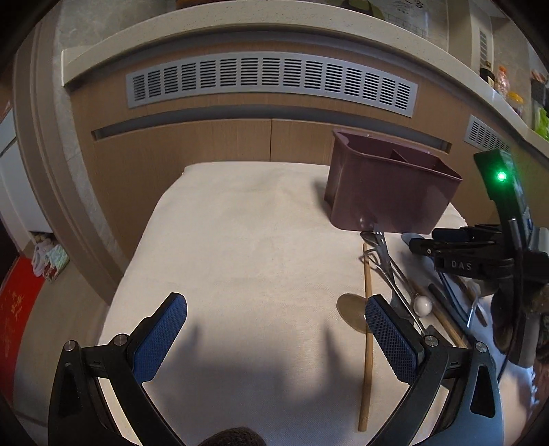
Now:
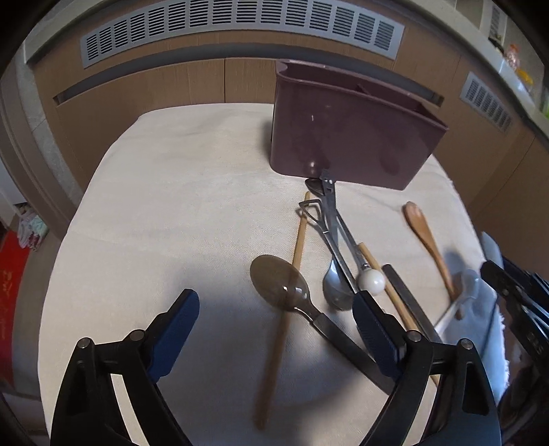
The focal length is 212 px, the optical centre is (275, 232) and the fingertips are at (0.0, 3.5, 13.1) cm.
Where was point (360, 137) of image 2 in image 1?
[400, 196]
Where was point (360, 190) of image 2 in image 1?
[401, 238]
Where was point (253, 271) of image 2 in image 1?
[339, 307]
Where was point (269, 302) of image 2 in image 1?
[355, 328]
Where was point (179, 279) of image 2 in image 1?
[276, 318]
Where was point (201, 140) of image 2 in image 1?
[264, 198]
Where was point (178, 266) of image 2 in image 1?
[273, 306]
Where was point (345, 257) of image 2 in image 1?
[401, 290]
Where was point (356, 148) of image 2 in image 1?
[397, 205]
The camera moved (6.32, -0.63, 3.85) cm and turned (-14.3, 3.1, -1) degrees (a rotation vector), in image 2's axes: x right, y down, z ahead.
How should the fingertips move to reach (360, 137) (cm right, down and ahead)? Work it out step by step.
In image 1: (400, 196)
Lens distortion: too large to triangulate
Estimated depth ~ 17.1 cm
Right of the camera ~ 7.9 cm
Down from the camera ~ -8.8 cm
From the fingertips = (right, down, depth) - fingertips = (7.9, -8.8, 17.1) - (0.0, 3.5, 13.1) = (7.9, -12.3, 4.0) cm
Would the fingertips close on that exact spot? no
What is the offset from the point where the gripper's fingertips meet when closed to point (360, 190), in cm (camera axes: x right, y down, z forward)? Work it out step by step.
In image 1: (401, 238)
Lens distortion: too large to triangulate
Estimated depth ~ 21.9 cm
Right of the camera ~ 9.4 cm
Down from the camera ~ -4.7 cm
From the fingertips = (right, down, depth) - fingertips = (9.4, -4.7, 21.9) - (0.0, 3.5, 13.1) = (9.4, -8.2, 8.8) cm
Would the fingertips close on that exact spot? no
